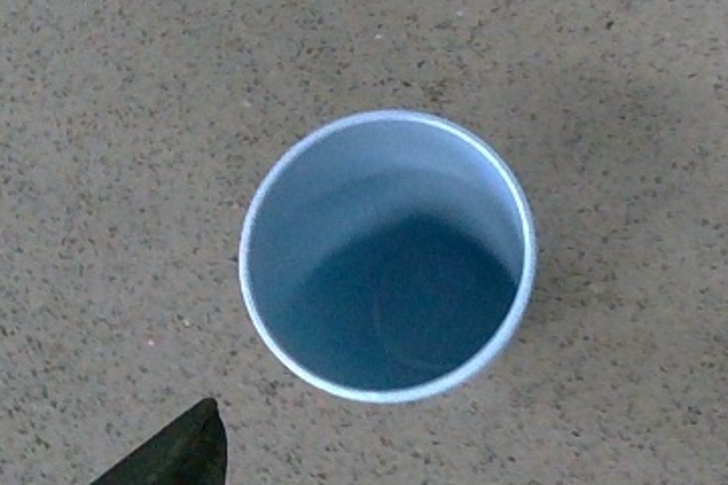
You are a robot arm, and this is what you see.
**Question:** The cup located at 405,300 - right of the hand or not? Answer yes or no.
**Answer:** No.

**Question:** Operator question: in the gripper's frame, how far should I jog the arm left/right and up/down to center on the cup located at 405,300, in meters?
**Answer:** It's 0.034 meters to the left and 0.096 meters down in the gripper's frame.

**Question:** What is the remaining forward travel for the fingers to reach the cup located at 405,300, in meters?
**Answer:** 0.179 meters ahead.

